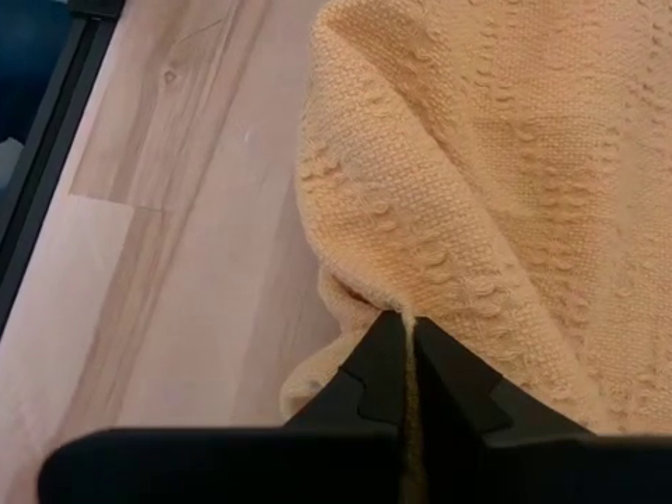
Operator: Depth reading at the point at (x=599, y=321) in metres?
Robot: 0.149m.
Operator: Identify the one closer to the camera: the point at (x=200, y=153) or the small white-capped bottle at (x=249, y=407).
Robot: Not visible.
Operator: Depth ordering question: the towel at (x=573, y=182) in front of the point at (x=352, y=368) relative to the camera? (yes/no)
Robot: No.
Operator: Let me know whether the point at (x=24, y=319) is farther from the camera than 0.38m. (yes/no)
Robot: No.
